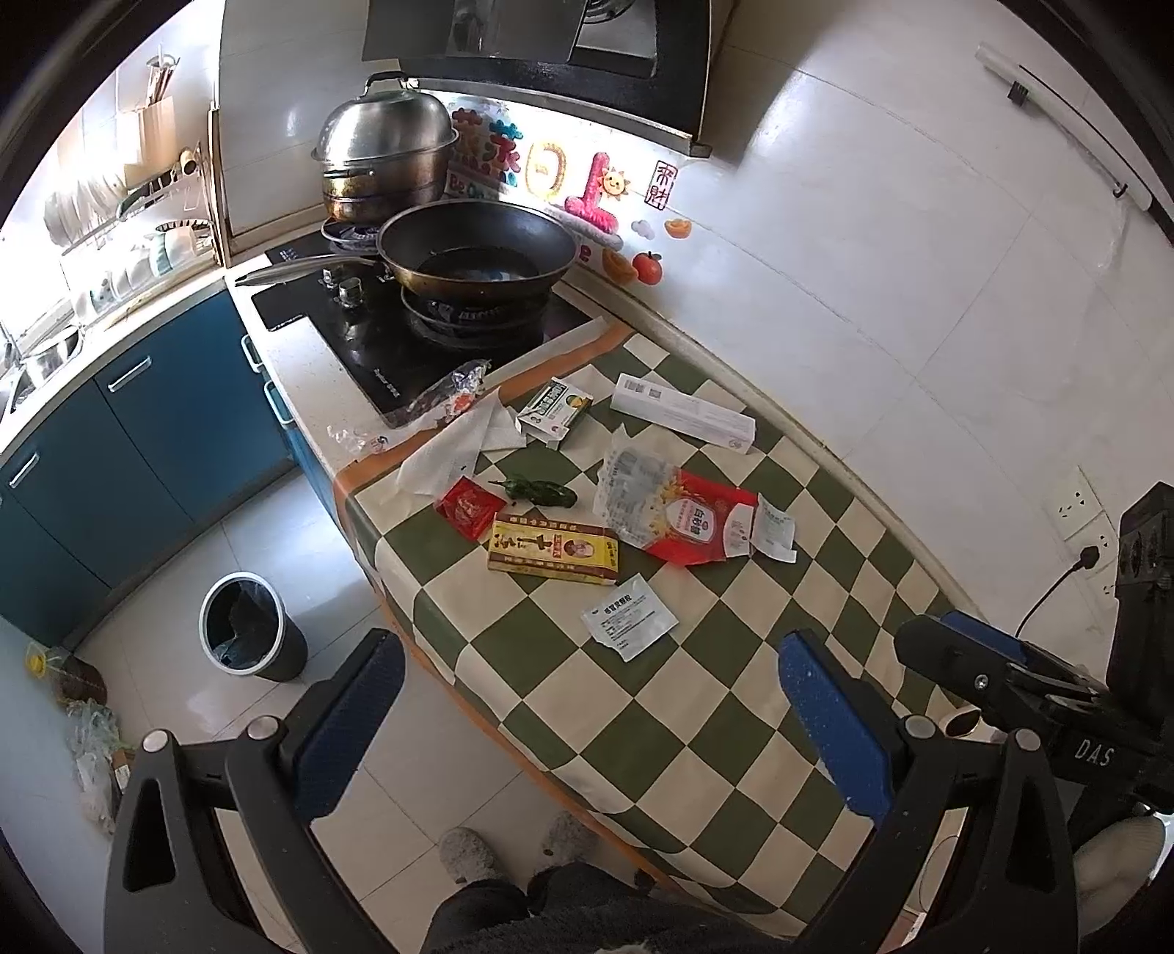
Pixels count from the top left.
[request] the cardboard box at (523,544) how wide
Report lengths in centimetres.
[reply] Approximately 6.3cm.
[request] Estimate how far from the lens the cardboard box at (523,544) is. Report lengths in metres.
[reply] Approximately 0.473m.
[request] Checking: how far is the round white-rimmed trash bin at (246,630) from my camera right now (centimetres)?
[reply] Approximately 87.2cm.
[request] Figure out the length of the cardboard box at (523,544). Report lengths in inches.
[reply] Approximately 5.5in.
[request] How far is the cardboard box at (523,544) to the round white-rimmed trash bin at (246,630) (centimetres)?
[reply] Approximately 94.9cm.
